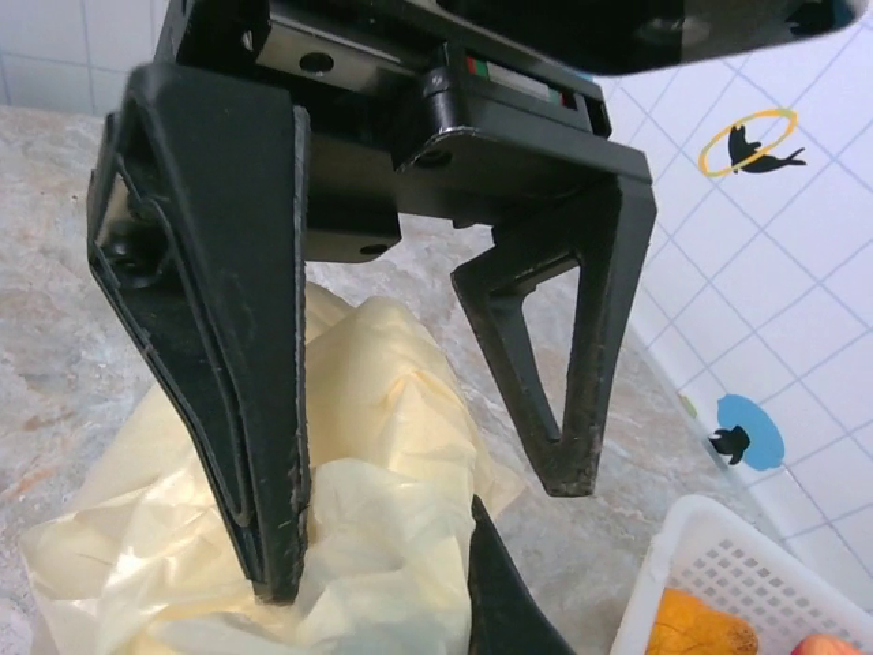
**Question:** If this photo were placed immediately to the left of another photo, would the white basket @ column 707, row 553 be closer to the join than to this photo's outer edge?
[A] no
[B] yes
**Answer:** [B] yes

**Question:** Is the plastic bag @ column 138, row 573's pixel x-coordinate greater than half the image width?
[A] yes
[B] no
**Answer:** [B] no

